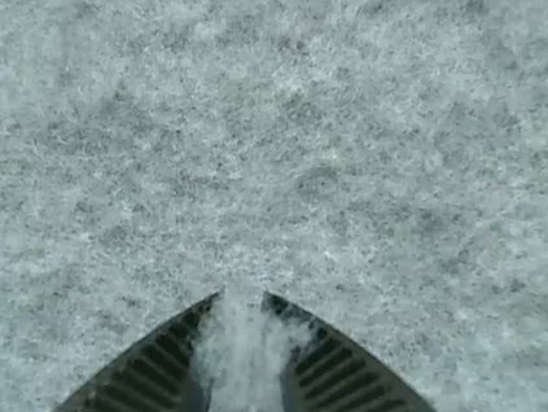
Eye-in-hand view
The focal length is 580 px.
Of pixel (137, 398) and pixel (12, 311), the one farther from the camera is pixel (12, 311).
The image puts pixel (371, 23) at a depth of 0.142 m.
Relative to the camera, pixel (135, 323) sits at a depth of 0.136 m.
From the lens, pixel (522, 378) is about 0.131 m away.
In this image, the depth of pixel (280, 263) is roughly 0.136 m.
